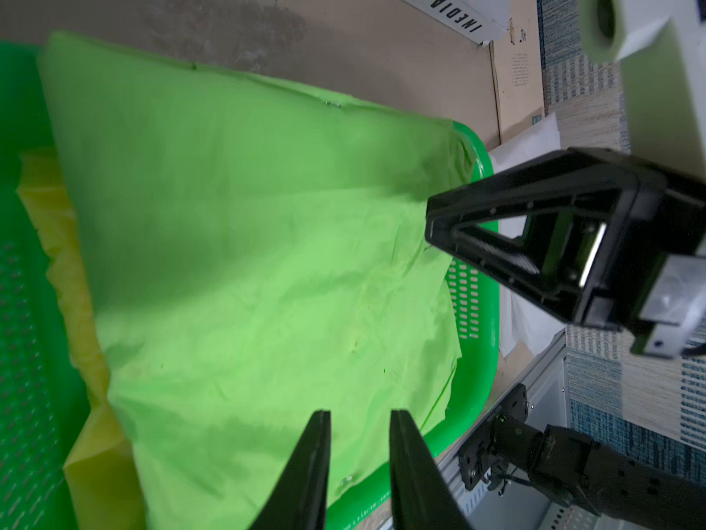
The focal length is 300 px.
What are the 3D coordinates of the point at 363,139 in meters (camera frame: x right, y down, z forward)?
(0.006, -0.062, 0.155)

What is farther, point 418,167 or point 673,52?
point 418,167

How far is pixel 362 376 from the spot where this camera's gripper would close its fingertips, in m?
0.102

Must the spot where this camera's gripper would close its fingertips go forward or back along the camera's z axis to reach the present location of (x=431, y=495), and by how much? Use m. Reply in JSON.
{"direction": "back", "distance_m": 0.034}

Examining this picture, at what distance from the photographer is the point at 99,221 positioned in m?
0.107

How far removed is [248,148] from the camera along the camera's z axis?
0.125m

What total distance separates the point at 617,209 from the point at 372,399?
0.559 ft

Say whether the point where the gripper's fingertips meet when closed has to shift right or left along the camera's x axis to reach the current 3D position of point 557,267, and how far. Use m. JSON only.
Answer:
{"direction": "right", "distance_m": 0.086}

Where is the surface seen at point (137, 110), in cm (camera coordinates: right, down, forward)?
(-7.3, -4.9, 10.4)

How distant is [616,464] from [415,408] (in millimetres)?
337

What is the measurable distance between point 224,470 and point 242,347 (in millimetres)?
57

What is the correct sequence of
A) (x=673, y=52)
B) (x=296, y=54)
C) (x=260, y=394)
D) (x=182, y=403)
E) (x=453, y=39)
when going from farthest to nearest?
1. (x=453, y=39)
2. (x=296, y=54)
3. (x=260, y=394)
4. (x=182, y=403)
5. (x=673, y=52)

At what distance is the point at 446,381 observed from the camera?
25.8 cm

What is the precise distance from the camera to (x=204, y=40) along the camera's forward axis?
216 mm

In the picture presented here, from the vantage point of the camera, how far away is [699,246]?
0.099 metres

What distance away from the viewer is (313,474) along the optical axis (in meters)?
0.070

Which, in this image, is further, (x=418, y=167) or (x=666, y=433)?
(x=666, y=433)

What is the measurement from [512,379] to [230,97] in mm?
576

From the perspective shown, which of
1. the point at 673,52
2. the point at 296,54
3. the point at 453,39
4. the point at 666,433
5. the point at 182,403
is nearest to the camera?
the point at 673,52

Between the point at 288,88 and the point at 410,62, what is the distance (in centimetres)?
25.5

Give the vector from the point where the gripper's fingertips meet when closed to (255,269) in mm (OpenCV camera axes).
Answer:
(-48, -47, 39)

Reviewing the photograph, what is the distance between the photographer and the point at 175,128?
0.111m

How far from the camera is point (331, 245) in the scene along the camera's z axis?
0.511 ft

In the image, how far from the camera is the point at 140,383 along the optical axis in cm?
12.1

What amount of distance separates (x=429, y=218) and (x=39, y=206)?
18.5cm

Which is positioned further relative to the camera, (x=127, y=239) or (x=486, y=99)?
(x=486, y=99)

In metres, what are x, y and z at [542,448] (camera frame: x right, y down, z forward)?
(0.280, 0.252, 0.425)
